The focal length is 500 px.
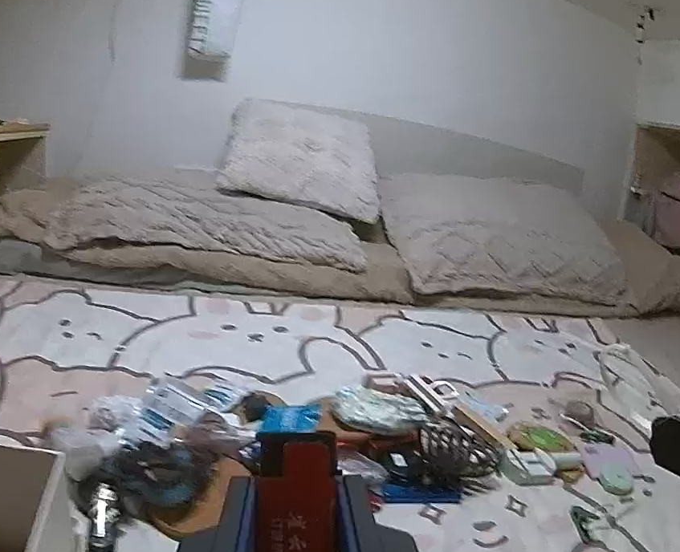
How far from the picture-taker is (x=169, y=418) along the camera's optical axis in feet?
1.567

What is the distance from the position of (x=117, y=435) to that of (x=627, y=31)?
1977 mm

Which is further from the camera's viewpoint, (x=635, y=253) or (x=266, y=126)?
(x=635, y=253)

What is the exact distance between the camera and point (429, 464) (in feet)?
1.545

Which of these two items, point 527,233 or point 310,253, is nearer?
point 310,253

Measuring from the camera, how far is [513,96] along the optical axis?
1.453m

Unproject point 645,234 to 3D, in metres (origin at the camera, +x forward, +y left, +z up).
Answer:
(1.529, -1.094, 0.196)

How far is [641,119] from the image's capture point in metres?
1.536

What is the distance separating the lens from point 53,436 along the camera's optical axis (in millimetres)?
372

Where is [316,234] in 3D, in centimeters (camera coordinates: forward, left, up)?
(106.9, 4.9, 9.0)

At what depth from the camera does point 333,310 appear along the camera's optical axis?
0.939 metres

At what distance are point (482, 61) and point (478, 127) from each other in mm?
218

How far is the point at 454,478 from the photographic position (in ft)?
1.558

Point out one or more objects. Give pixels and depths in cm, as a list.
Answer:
- folded quilt (244, 229): 100.7 cm

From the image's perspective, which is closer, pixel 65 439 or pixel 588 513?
pixel 65 439

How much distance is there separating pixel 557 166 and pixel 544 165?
0.183 ft

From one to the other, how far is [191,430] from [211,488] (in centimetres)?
8.3

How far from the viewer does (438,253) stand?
1108mm
